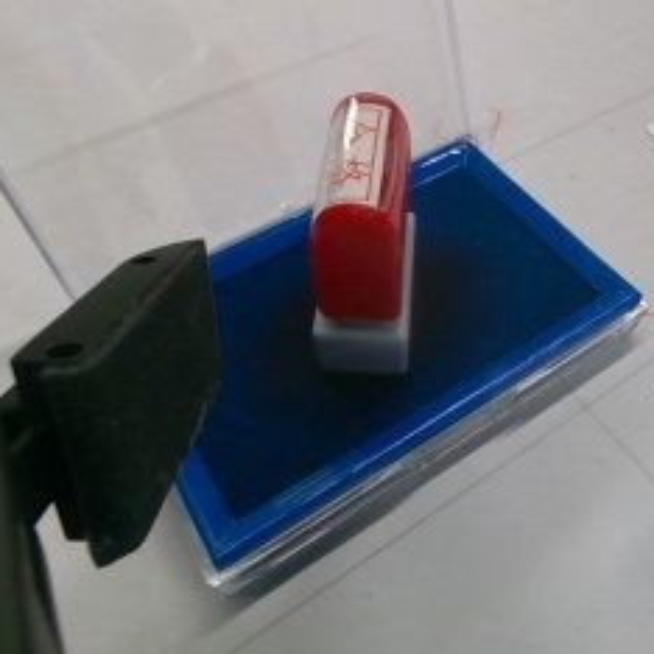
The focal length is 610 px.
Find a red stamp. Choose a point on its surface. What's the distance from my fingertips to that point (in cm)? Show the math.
Where the fingertips would meet: pixel (429, 309), depth ≈ 10.8 cm
Red stamp: pixel (361, 230), depth ≈ 12.7 cm
Forward = object depth − fingertip depth = 12.7 − 10.8 = 1.9 cm
Right of the fingertips ≈ -1.3 cm
Down from the fingertips ≈ -1.7 cm
Distance = √(forward² + right² + down²) = √(1.9² + (-1.3)² + (-1.7)²) = 2.9 cm
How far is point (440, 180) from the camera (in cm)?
20.2
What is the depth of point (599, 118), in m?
0.243
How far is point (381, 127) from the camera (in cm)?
14.0
